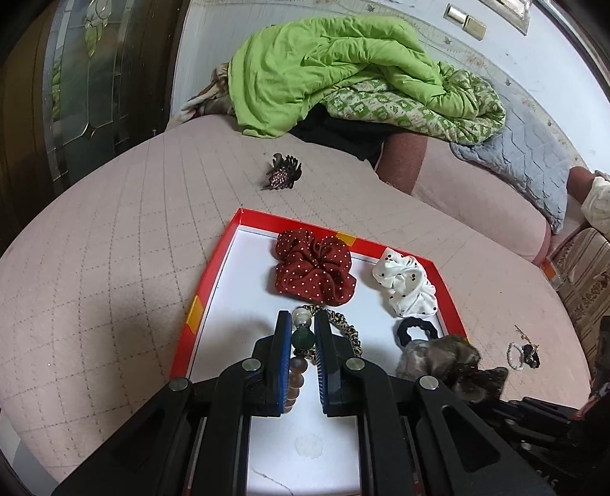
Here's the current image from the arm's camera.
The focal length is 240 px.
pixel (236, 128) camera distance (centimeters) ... 51.1
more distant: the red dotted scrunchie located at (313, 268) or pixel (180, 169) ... pixel (180, 169)
